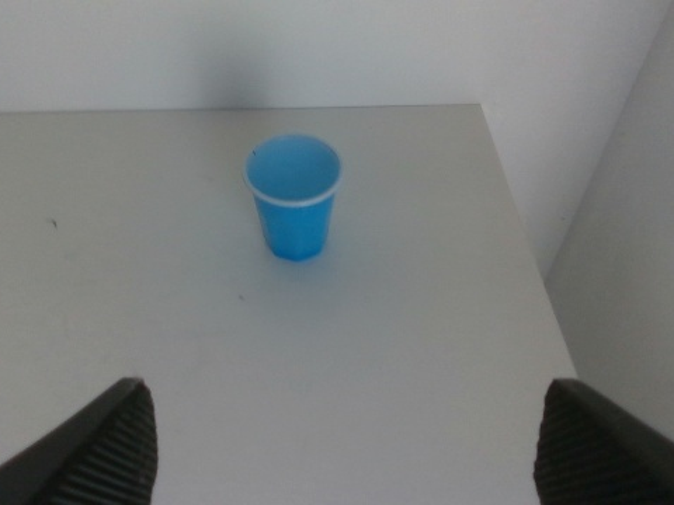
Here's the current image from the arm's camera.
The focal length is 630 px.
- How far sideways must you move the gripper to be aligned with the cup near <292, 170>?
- left: 2.6 cm
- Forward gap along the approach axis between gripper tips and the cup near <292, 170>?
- approximately 37.1 cm
